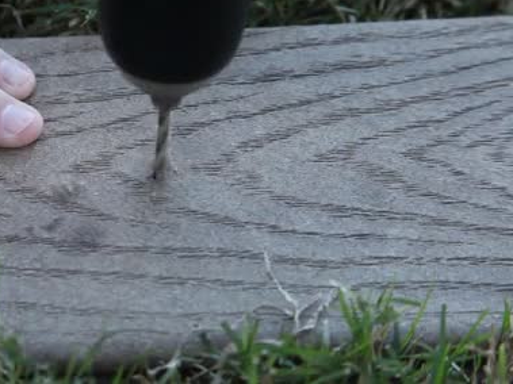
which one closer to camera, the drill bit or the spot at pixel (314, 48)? the drill bit
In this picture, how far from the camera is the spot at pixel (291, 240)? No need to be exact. 57 cm
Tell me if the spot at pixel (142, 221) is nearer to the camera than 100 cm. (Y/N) Y
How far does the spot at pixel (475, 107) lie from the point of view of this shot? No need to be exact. 62 cm
